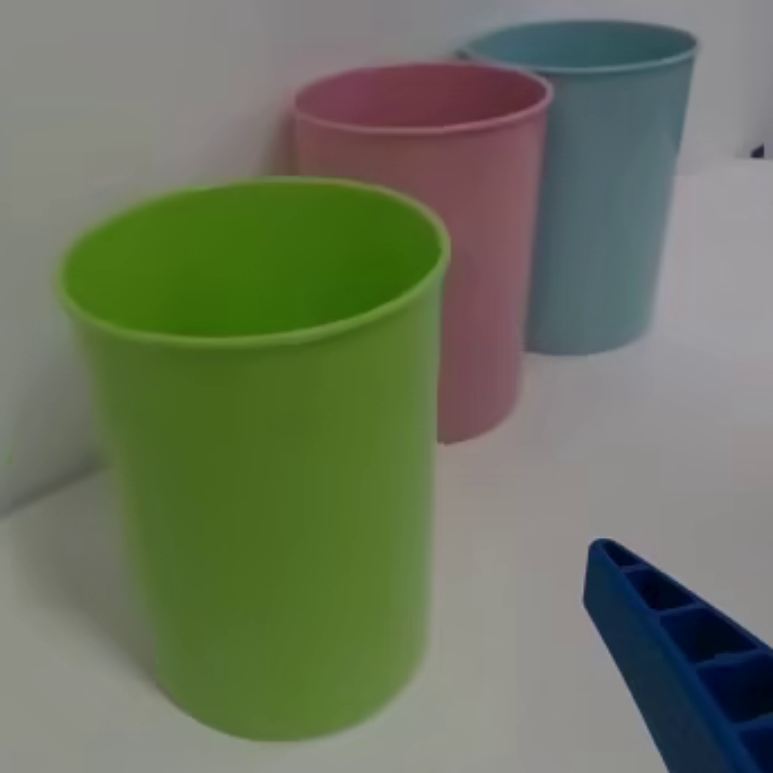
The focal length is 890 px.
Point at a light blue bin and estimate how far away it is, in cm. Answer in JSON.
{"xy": [618, 111], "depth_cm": 58.7}
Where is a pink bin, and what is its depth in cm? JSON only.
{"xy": [472, 147], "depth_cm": 49.8}
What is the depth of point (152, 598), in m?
0.403
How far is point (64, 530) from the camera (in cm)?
55.7
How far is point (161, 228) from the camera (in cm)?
43.4
